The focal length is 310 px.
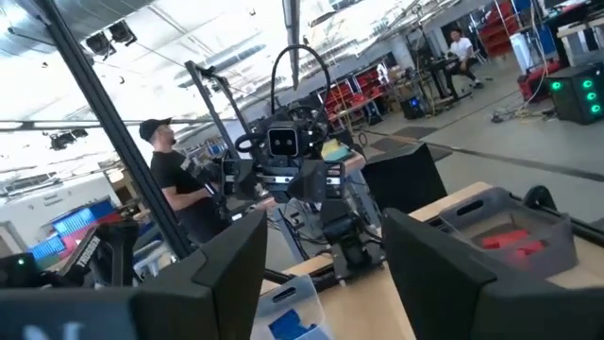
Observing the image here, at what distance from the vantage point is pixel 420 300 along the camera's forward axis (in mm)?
81

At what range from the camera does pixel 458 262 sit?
6.6 centimetres

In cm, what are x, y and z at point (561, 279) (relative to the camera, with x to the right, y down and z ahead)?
(39.0, 16.7, 45.3)

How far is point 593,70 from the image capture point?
2682 millimetres

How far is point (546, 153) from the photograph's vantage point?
2598 millimetres

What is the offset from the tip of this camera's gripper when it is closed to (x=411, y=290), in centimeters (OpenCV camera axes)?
(2.0, 1.6, -2.4)

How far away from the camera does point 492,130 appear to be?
3.728 m

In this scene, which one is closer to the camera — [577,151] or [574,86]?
[577,151]

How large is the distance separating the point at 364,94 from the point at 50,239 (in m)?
4.867

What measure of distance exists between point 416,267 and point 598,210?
2351 mm

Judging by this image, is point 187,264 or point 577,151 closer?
point 187,264

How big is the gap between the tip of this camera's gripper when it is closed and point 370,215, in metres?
2.275

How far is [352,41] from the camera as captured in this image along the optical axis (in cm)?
519.8

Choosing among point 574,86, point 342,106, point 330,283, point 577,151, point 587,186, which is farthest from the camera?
point 342,106

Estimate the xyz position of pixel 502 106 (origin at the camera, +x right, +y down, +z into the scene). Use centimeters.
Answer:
(281.9, -85.5, 423.3)

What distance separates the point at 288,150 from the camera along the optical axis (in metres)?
0.464

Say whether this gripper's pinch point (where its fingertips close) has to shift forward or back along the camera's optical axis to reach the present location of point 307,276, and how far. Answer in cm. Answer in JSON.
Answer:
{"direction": "forward", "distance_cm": 55.5}

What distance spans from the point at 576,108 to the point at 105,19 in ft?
14.017

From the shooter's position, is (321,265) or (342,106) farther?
(342,106)

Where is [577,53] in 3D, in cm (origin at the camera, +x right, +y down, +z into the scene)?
(284.2, -117.2, 311.3)

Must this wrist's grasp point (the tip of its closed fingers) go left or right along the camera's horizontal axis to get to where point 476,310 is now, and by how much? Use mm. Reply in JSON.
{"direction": "right", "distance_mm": 24}

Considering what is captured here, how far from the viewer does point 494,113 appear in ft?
13.371

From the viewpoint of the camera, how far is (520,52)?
3.763 m

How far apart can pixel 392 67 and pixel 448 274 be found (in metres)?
5.729

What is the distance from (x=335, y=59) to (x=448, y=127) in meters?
2.190

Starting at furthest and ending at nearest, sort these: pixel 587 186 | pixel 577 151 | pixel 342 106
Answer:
pixel 342 106 → pixel 577 151 → pixel 587 186

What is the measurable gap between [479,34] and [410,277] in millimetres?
6189
